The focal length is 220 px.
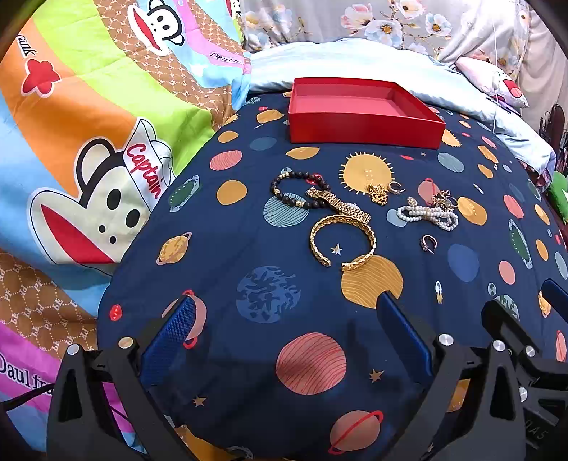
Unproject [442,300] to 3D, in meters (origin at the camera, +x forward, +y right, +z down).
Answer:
(0.147, 0.135, 0.060)

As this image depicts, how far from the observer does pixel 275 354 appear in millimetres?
139

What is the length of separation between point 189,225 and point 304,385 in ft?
0.623

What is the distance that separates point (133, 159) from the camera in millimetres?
234

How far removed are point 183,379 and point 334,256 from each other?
0.163 metres

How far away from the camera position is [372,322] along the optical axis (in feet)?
0.478

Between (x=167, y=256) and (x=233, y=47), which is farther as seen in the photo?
(x=233, y=47)

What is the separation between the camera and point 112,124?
0.189m

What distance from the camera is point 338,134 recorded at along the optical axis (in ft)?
0.930

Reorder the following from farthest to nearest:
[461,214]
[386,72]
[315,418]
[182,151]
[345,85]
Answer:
[386,72] > [345,85] > [182,151] > [461,214] > [315,418]

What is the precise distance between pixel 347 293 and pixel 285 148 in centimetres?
21.9

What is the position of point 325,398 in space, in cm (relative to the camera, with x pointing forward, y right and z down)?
(11.6, 2.8, 11.3)

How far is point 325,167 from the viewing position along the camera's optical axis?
0.262 meters

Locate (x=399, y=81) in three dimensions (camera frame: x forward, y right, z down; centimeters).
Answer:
(44.6, 32.0, -41.2)

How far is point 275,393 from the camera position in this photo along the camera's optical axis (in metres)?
0.121

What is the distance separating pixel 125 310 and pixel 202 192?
16.4 cm

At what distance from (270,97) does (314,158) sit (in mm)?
303

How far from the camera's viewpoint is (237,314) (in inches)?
6.37

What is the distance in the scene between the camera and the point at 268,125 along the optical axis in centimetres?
35.7

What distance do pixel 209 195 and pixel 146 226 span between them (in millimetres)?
88

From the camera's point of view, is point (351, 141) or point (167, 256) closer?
point (167, 256)

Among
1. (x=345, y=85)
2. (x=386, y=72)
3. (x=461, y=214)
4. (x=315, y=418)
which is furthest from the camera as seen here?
(x=386, y=72)

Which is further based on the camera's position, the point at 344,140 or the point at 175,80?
the point at 175,80
